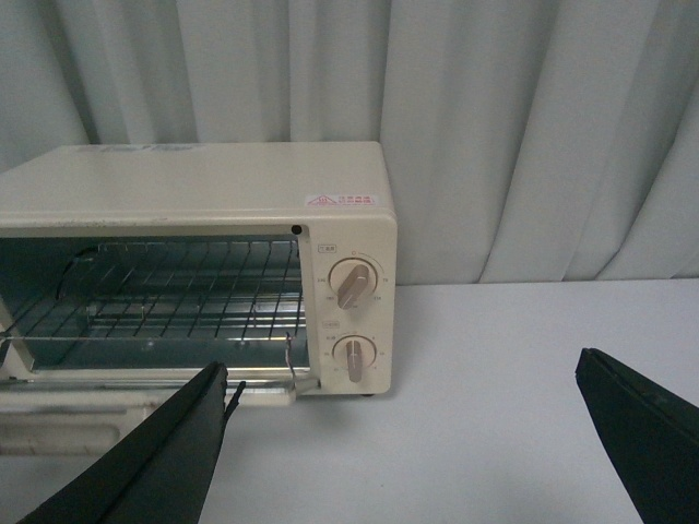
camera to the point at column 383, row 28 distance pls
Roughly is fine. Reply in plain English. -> Its depth is about 0.42 m.
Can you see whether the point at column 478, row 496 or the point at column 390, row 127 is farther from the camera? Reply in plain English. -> the point at column 390, row 127
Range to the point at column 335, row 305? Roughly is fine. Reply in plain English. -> Estimated at 0.34 m.
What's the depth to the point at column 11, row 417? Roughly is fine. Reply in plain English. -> Close to 0.25 m.
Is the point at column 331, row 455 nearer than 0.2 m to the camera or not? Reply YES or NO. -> NO
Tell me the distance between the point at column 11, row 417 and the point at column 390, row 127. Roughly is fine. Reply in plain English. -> The distance is about 0.40 m.
